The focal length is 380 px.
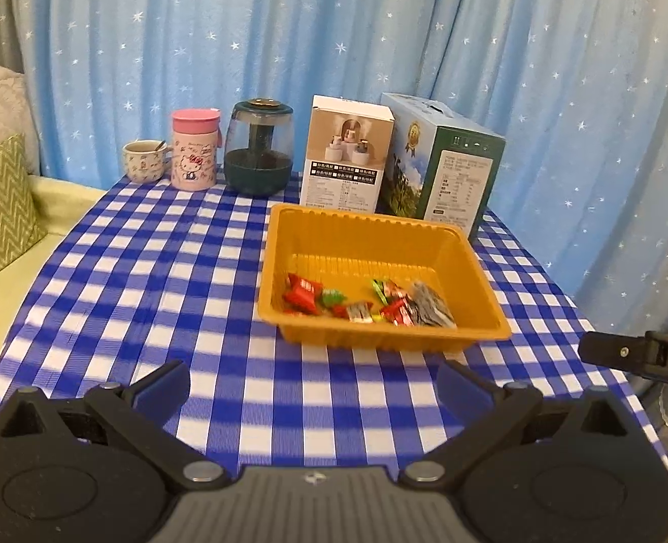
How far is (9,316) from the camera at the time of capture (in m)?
0.687

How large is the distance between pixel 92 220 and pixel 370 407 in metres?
0.494

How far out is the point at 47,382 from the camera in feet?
0.937

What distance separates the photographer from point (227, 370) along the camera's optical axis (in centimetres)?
35.8

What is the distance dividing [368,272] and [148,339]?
0.299 m

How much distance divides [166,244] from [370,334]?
0.313 metres

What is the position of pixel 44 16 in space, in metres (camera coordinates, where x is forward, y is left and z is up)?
(0.718, 0.895, 0.810)

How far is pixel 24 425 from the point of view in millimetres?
65

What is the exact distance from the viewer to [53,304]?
363mm

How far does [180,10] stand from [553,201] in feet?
3.504

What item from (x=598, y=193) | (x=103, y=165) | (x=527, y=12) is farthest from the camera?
(x=103, y=165)

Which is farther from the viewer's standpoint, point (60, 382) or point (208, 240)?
point (208, 240)

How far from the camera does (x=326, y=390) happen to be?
36.0cm

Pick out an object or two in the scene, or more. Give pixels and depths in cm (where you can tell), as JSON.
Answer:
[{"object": "desk", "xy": [132, 275], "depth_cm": 43.5}, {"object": "orange tray", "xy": [375, 341]}, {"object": "snacks", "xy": [360, 314]}]

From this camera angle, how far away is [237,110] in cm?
59.0

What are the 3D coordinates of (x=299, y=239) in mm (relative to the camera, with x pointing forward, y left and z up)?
(514, 47, 44)

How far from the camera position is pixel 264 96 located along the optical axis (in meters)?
0.830

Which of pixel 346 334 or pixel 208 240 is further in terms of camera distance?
pixel 208 240
